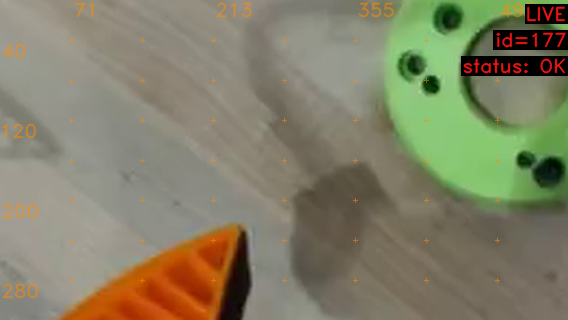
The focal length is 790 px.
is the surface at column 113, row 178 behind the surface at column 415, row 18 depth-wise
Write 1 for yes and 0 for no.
1
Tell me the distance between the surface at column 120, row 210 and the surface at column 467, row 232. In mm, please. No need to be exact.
135
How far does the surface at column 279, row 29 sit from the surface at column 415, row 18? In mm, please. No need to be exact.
56
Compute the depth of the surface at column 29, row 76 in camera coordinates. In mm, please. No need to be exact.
323
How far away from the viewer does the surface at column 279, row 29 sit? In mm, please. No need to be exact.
292
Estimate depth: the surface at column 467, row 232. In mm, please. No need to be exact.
284
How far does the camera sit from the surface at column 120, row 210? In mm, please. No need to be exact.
322
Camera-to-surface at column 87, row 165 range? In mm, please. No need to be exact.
323
